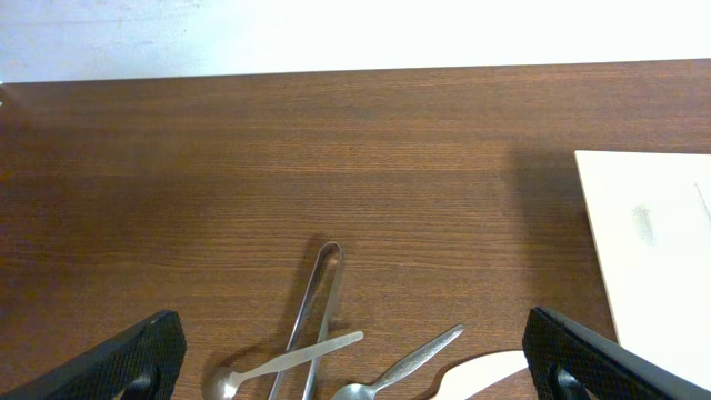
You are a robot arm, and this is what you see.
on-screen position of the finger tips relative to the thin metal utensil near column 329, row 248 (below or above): Below.
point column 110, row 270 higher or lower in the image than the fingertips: Higher.
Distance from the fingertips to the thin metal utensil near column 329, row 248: 247 millimeters.
